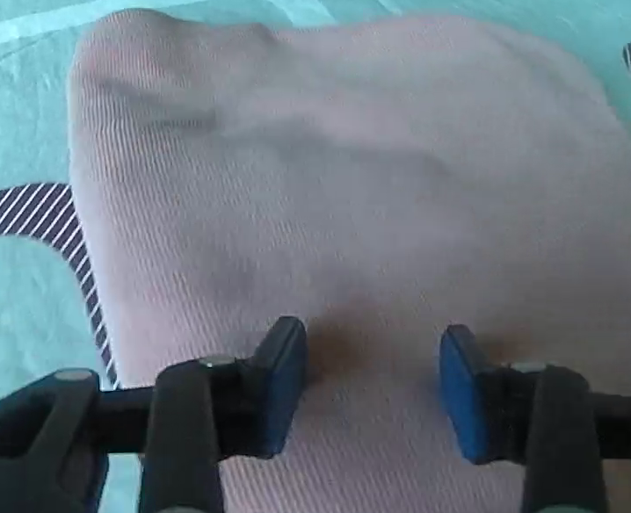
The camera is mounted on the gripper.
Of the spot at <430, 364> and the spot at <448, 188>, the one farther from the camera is the spot at <448, 188>.
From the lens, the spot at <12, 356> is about 0.199 metres away.
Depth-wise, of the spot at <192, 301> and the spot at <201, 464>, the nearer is the spot at <201, 464>.
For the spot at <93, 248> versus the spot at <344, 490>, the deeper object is the spot at <93, 248>.
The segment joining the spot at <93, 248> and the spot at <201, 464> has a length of 0.125 metres.
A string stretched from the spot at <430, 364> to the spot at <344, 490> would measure 0.043 metres.
